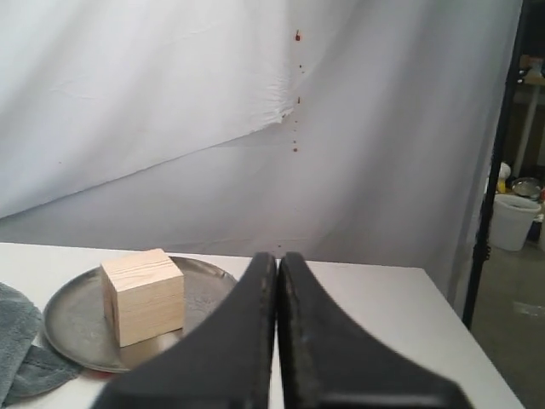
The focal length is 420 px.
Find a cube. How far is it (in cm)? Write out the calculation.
Position in the image: (142, 295)
Opposite edges: (133, 254), (155, 335)
Size in pixels = sqrt((155 - 133)**2 + (335 - 254)**2) = 84 px
Actual size ~ 10.9 cm
Depth = focal length * actual size / size in pixels = 420 * 10.9 / 84 = 54.5 cm
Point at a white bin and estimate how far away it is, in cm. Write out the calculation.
Position in the image: (517, 220)
Opposite edges: (505, 250), (519, 197)
Size in pixels = sqrt((519 - 505)**2 + (250 - 197)**2) = 55 px
Actual size ~ 37.3 cm
Depth = focal length * actual size / size in pixels = 420 * 37.3 / 55 = 284.8 cm
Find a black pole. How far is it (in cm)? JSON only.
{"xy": [493, 170], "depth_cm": 99.6}
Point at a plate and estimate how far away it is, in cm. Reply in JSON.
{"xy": [72, 319], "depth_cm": 54.9}
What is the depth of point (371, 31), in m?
0.922
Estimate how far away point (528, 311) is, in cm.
210.9
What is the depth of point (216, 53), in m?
0.910
